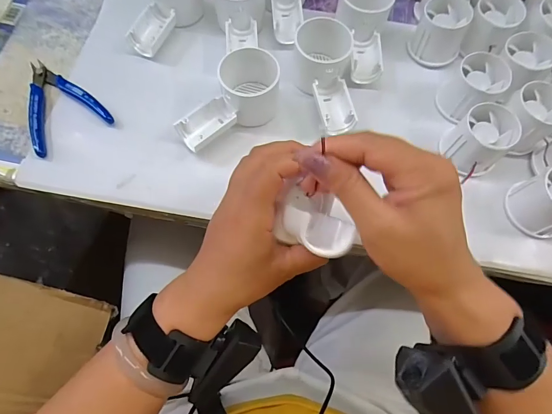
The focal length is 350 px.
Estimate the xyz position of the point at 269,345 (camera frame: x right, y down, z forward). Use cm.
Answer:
(-1.3, 28.3, 71.6)

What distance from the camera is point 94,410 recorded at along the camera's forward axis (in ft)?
0.783

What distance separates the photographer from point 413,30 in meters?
0.408

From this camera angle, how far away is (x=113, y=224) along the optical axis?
73.9 cm

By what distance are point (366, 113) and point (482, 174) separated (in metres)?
0.135

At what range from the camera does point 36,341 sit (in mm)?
323

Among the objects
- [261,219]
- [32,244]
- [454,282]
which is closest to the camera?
[454,282]

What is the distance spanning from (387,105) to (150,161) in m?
0.265

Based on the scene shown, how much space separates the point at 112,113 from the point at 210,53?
13.6cm

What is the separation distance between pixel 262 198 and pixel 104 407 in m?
0.179

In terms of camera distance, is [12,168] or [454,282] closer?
[454,282]

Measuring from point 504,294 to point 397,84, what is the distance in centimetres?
27.4

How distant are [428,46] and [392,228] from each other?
0.973 feet

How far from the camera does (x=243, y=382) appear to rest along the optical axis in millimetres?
402

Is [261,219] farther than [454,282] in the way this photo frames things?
Yes

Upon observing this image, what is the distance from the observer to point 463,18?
381 millimetres

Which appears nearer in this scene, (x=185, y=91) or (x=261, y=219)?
(x=261, y=219)

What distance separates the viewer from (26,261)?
0.680m

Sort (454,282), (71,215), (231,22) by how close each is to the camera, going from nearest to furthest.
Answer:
(454,282)
(231,22)
(71,215)

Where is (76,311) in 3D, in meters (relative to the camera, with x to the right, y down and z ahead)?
(-0.196, 0.103, 0.344)

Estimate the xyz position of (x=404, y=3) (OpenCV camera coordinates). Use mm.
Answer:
(164, -259, 447)

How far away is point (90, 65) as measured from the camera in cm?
39.3

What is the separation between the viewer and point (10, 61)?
0.395m
